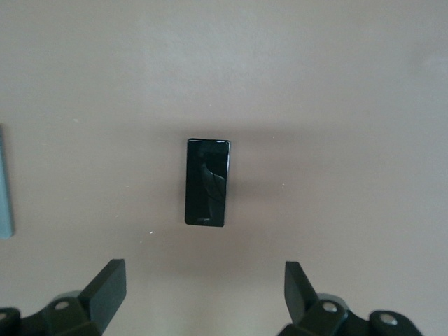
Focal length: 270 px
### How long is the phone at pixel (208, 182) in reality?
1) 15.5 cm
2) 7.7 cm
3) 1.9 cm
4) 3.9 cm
1

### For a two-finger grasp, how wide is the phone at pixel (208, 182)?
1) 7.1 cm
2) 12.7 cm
1

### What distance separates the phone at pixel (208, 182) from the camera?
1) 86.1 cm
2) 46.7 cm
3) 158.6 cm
2

